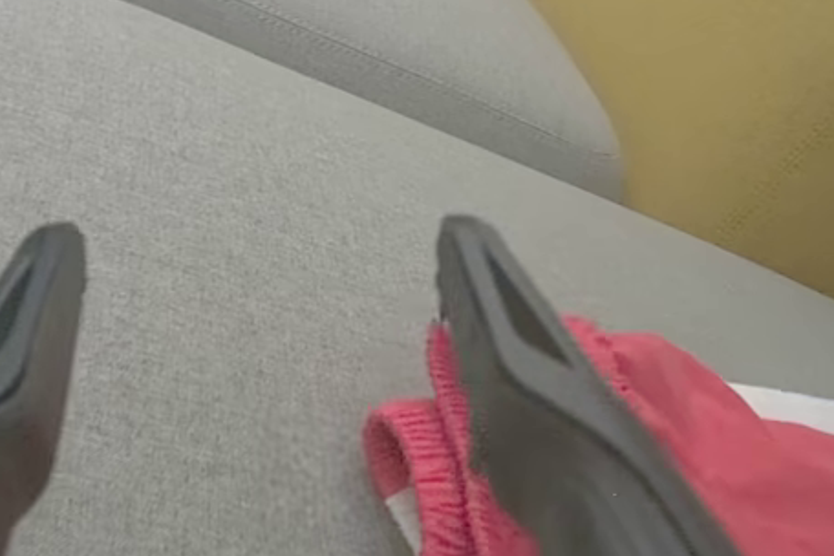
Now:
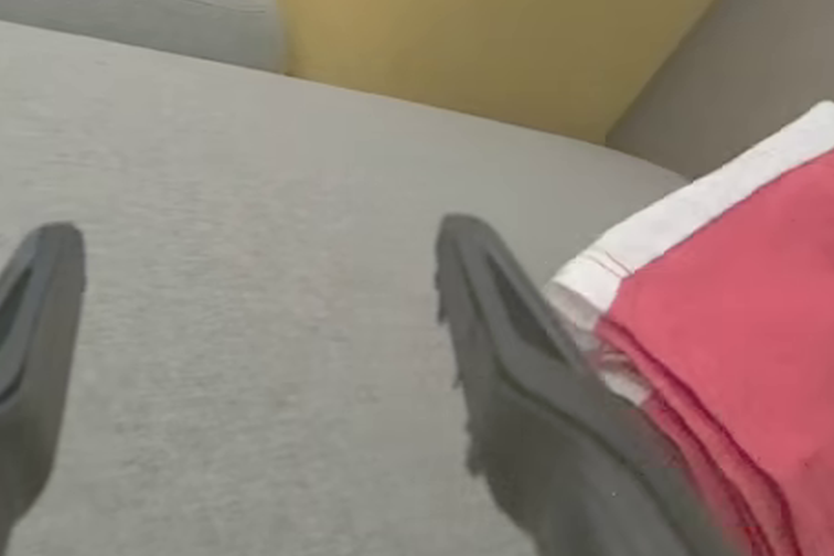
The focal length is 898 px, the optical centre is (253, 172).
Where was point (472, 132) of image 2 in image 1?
[802, 295]
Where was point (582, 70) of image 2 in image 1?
out of view
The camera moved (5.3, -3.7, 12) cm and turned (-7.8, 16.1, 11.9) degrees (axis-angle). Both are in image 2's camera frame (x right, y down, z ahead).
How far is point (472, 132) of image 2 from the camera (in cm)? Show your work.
Same point in image 1: (802, 295)
Lens distortion: small
With the camera's turn undone = (802, 295) rotated by (7.8, -16.1, -11.9) degrees = (500, 87)
Parallax in y = 87 - 132 = -45 px
Pixels from centre = 87 - 172 = -85 px
Depth = (focal length · move down - pixels from centre · move ahead) / parallax = (898 · (-3.7) - (-85) · 12) / (-45) = (-3322.6 - (-1020)) / (-45) = -2302.6 / (-45) = 51.2 cm
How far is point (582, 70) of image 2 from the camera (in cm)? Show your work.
Same point in image 1: out of view, so can't triangulate
Depth by eye ≈ 73.5 cm
